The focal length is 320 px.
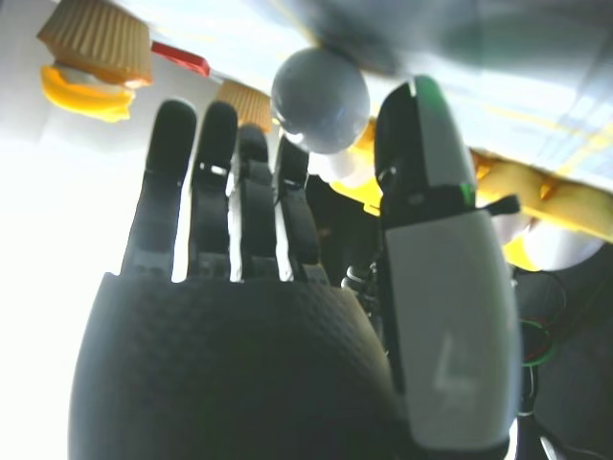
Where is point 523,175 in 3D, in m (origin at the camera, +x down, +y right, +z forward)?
(-0.053, 0.142, 0.217)

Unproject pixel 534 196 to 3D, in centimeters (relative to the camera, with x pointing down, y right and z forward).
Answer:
(-3.8, 14.9, 21.4)

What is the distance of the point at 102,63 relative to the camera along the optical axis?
0.21 m

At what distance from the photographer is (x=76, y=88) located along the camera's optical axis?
0.22 meters

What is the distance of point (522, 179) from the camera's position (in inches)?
8.52

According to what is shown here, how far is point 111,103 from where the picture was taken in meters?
0.23

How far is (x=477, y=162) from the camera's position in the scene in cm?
23.8

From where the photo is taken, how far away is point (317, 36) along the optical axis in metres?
0.14

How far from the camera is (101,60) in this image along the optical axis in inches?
8.25

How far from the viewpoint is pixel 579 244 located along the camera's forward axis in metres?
0.21

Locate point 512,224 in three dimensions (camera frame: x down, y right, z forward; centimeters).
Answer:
(-2.0, 14.1, 22.7)

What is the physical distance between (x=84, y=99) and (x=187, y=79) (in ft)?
0.67

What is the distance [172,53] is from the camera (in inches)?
11.11
